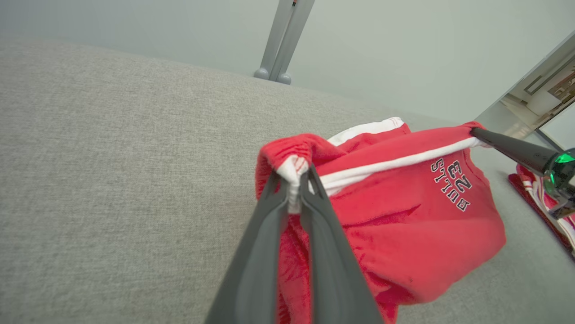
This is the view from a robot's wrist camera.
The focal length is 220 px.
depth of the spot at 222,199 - 15.5 cm
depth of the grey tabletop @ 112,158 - 14.7 cm
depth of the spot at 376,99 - 77.7 cm
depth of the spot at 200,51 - 53.0 cm
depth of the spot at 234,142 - 19.5 cm
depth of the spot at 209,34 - 50.7 cm
